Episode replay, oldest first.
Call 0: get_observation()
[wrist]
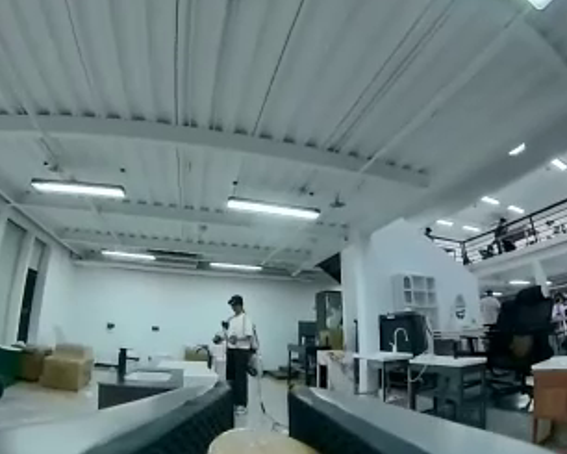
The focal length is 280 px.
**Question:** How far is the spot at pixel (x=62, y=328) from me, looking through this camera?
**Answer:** 4.34 meters

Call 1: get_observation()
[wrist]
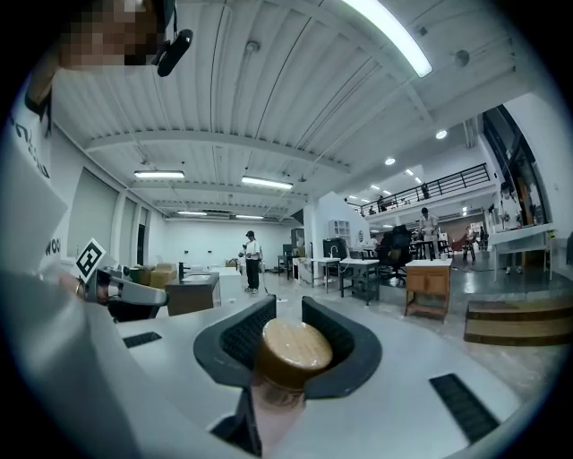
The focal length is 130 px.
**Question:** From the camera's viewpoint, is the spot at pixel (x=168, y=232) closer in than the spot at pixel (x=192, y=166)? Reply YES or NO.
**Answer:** NO

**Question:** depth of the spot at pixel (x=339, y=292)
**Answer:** 2.89 meters

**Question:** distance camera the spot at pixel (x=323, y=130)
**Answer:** 1.83 meters

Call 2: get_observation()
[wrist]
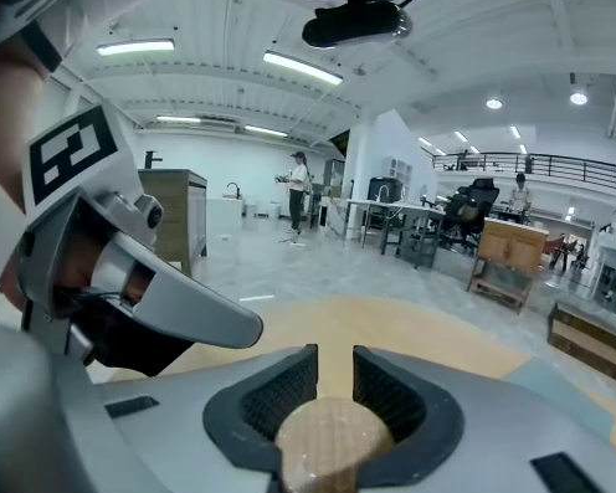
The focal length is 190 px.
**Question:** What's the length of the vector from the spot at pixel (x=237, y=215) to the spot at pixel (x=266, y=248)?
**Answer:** 0.76 meters

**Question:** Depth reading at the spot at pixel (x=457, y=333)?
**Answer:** 0.21 meters

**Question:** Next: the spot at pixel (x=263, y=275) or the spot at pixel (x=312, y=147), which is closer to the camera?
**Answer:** the spot at pixel (x=263, y=275)

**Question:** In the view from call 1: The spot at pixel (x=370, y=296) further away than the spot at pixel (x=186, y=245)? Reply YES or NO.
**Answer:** NO

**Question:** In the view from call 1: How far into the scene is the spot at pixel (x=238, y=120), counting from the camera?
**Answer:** 1.56 meters

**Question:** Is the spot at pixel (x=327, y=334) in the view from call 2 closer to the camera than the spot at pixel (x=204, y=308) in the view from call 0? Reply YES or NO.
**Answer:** YES

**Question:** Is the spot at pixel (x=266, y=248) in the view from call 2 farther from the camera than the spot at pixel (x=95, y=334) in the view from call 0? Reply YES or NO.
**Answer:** NO

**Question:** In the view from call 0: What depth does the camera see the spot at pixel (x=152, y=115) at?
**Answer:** 2.27 meters

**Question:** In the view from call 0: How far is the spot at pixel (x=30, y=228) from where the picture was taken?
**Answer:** 3.92 meters

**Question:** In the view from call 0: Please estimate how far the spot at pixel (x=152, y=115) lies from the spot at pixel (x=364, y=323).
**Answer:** 3.81 meters

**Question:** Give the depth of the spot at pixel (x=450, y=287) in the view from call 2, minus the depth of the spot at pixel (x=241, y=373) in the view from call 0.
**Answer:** -1.80 meters

